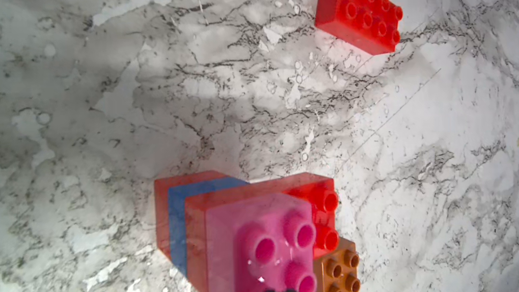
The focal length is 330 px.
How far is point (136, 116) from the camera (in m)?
0.14
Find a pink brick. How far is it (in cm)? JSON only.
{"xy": [261, 230], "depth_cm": 9.6}
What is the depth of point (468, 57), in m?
0.33
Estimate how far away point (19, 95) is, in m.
0.12
